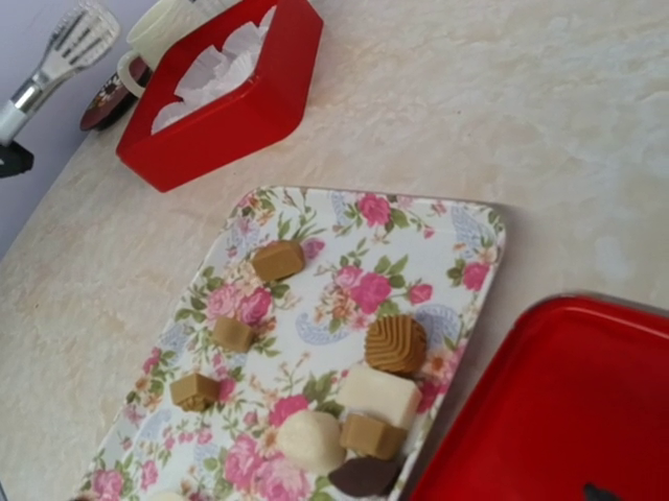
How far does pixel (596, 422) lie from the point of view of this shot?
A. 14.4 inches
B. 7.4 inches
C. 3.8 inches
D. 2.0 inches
B. 7.4 inches
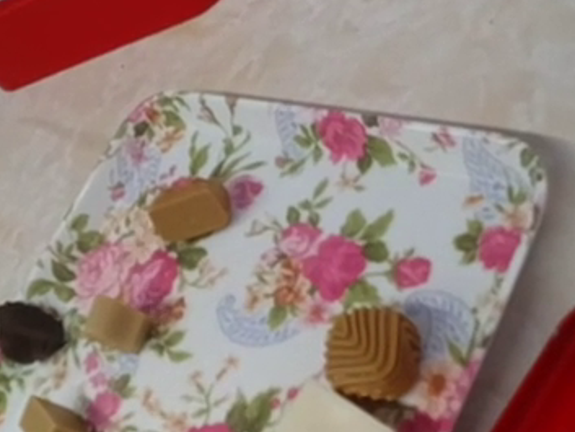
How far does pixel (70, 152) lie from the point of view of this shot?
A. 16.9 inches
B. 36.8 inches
A. 16.9 inches
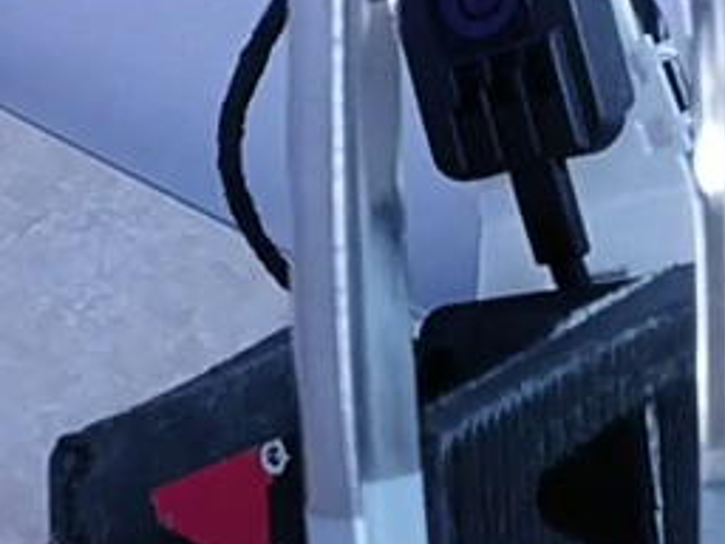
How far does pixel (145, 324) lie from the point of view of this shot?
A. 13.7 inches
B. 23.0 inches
B. 23.0 inches
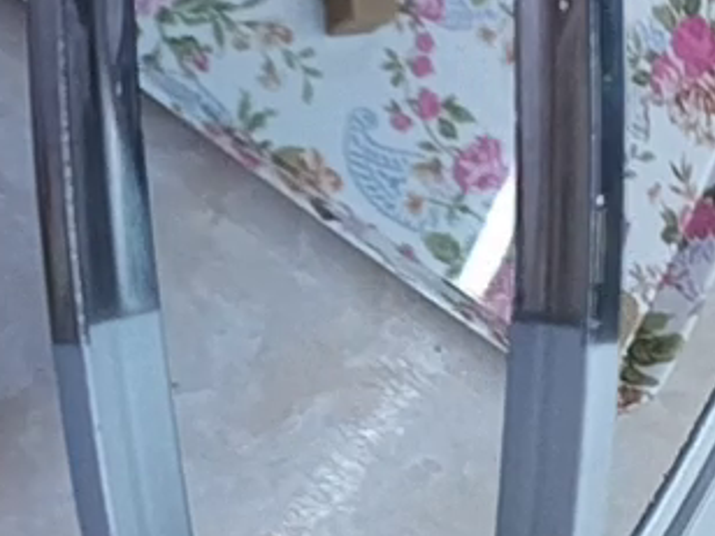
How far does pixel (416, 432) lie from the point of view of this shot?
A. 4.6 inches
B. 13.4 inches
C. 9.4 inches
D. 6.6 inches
C. 9.4 inches
